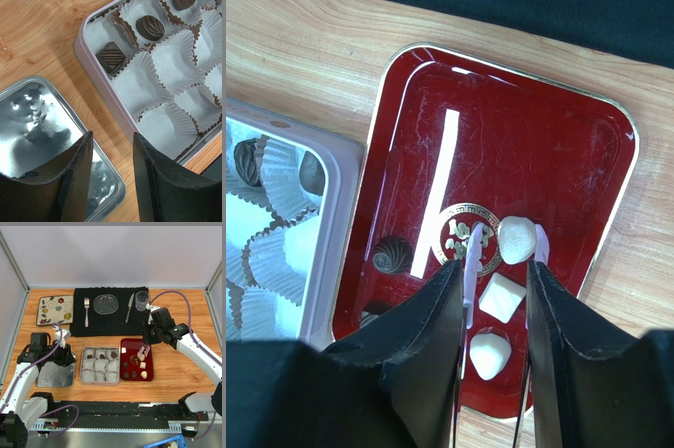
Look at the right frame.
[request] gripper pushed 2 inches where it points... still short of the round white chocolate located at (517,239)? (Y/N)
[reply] Y
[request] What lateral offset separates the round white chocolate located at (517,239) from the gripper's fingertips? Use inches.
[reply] right 0.7
